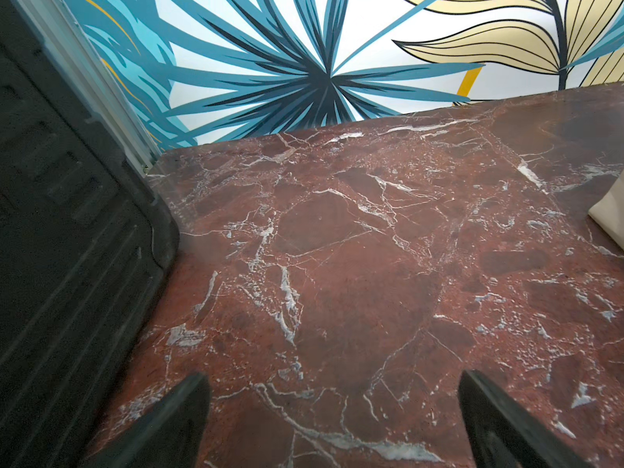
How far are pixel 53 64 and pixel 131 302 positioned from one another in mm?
144

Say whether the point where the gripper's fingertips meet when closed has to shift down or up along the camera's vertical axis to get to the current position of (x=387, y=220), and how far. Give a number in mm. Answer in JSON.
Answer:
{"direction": "up", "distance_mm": 62}

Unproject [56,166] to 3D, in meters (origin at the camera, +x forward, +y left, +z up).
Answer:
(0.159, 0.143, 0.036)

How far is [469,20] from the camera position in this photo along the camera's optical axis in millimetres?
324

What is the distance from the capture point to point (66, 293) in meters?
0.16

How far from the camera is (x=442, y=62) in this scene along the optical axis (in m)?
0.36

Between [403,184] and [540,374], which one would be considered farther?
[403,184]

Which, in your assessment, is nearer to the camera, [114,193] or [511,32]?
[114,193]

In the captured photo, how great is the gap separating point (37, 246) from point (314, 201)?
0.20 m

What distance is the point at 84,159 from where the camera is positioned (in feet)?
0.57

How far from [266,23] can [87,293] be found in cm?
34.0

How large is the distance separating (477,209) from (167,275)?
0.968 ft

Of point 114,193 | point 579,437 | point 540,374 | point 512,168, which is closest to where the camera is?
point 579,437

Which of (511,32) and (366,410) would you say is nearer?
(366,410)

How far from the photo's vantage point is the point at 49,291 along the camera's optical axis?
0.15 meters

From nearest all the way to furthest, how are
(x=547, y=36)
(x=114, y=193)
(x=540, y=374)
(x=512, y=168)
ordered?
(x=540, y=374), (x=114, y=193), (x=512, y=168), (x=547, y=36)

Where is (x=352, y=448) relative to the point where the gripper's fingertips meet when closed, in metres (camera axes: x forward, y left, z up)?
(0.049, -0.015, -0.062)

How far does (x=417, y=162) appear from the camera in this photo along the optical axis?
0.974 ft

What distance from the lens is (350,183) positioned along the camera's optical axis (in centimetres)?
29.3

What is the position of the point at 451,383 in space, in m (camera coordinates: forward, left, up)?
(0.153, -0.085, -0.085)

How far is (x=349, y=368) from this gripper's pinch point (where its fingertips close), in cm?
8.4

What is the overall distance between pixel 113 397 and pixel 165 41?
0.38m

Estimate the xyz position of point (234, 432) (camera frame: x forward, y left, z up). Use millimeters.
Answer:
(163, 46, -112)

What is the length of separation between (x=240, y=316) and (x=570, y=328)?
23.1 centimetres

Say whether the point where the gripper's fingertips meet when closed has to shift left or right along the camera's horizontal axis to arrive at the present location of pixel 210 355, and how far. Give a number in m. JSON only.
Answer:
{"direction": "left", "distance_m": 0.081}

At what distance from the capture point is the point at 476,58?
351mm

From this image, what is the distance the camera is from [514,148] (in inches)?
10.98
